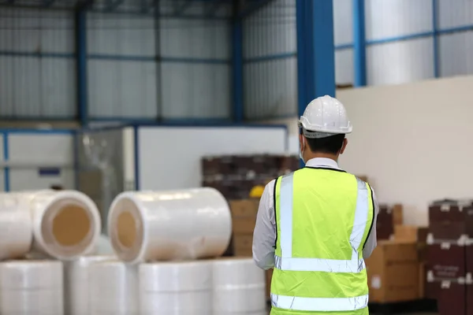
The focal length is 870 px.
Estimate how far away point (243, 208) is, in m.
10.87
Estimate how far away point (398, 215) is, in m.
11.02
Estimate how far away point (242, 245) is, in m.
10.90
